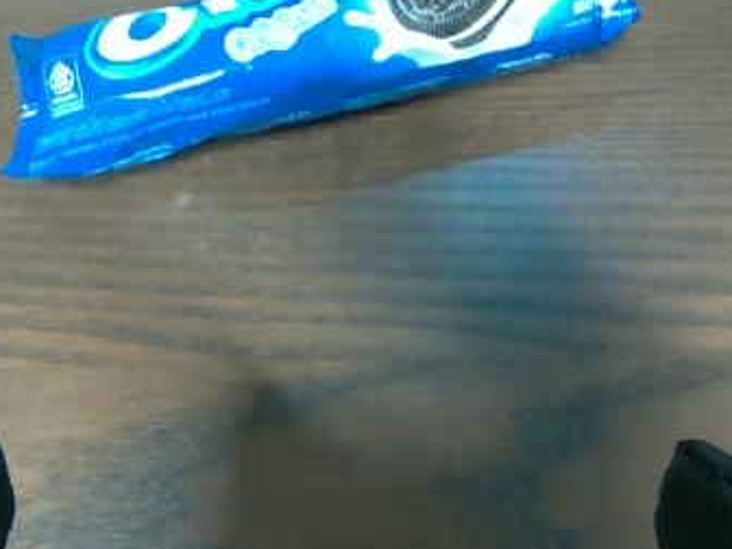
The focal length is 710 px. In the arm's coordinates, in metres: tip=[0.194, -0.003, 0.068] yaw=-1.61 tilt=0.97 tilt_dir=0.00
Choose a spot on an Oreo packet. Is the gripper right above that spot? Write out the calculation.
Oreo packet: at (393, 25)
Where the gripper would land: (343, 538)
Gap right in the image: about 0.015 m
Gap up in the image: about 0.126 m
Image right, in the arm's axes = (cos(yaw), sin(yaw)) = (cos(-1.61), sin(-1.61)) = (-0.039, -0.999)
Image up, in the arm's axes = (-sin(yaw), cos(yaw)) = (0.999, -0.039)
Move = gap right * image right + gap up * image up = 0.015 * (-0.039, -0.999) + 0.126 * (0.999, -0.039) = (0.125, -0.020) m
New position = tip + move = (0.194, -0.003) + (0.125, -0.020) = (0.319, -0.023) m
Length of the move = sqrt(0.125^2 + (-0.020)^2) = 0.127 m
Lined up (within 0.02 m)? 0.127 >= 0.02, so no
